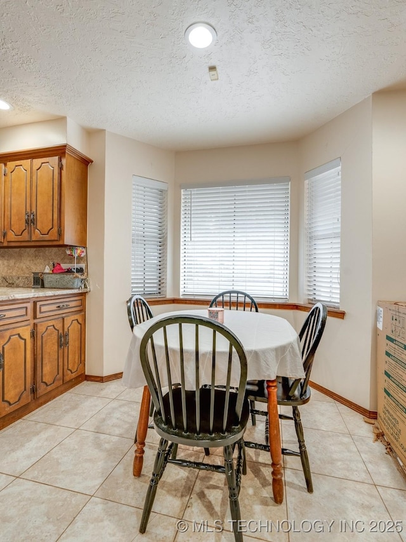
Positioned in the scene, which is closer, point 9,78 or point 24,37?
point 24,37

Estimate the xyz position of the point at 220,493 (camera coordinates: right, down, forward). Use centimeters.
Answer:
(9, 119, 145)

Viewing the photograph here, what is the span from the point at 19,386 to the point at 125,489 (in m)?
1.26

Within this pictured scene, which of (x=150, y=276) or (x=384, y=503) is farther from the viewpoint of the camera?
(x=150, y=276)

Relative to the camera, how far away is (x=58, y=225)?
2658mm

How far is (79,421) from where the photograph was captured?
2.14 metres

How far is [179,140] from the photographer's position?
3.15 meters

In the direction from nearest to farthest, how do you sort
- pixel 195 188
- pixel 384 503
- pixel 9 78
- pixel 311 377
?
1. pixel 384 503
2. pixel 9 78
3. pixel 311 377
4. pixel 195 188

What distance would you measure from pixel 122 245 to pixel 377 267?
8.19 feet

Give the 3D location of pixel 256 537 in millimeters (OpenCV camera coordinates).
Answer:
(243, 1209, 1229)

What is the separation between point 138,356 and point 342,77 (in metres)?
2.46

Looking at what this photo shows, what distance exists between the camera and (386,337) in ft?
6.66

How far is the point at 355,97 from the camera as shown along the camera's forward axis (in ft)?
7.54

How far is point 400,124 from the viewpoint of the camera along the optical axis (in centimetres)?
220

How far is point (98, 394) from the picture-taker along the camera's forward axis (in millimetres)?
2619

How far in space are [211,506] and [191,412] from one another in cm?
52

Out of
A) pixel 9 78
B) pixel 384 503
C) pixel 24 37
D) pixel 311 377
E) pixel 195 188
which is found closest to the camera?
pixel 384 503

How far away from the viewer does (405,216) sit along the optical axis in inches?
85.9

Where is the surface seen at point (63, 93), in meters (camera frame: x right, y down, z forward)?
(-1.17, -1.49, 2.27)

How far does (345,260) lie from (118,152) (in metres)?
2.61

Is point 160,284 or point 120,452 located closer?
point 120,452

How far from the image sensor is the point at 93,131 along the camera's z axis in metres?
2.93

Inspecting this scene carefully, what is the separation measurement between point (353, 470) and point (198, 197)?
9.66 ft
